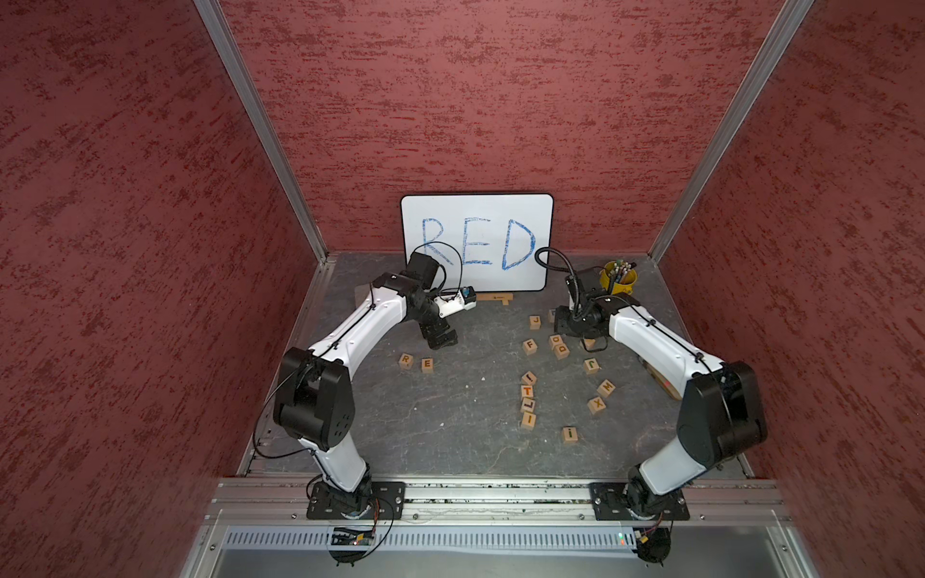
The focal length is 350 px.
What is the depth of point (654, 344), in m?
0.542
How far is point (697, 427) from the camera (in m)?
0.468
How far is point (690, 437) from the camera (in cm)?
48.6
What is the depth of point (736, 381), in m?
0.483
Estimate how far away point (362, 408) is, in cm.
88.7
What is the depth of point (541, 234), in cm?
98.8
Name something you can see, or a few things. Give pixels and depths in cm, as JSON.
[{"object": "wooden block letter R", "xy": [405, 361], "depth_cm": 94.1}, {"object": "wooden block letter F", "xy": [530, 347], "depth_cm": 96.7}, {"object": "wooden block small i", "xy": [570, 434], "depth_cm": 82.3}, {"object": "wooden block lower I", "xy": [529, 418], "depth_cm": 84.3}, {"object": "wooden whiteboard stand", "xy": [505, 297], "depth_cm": 105.4}, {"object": "wooden block letter X", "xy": [595, 405], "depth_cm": 86.7}]
